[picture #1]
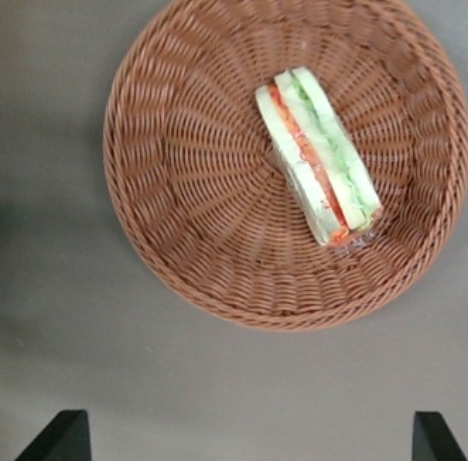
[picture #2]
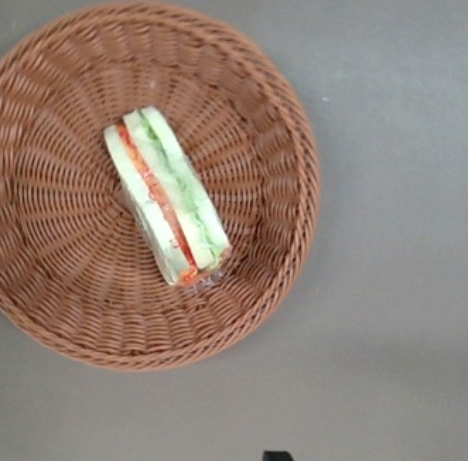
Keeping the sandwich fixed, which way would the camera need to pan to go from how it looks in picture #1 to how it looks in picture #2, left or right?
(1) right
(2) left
1

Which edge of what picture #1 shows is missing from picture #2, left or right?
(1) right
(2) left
2

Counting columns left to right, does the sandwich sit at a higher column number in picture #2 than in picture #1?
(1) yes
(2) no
2

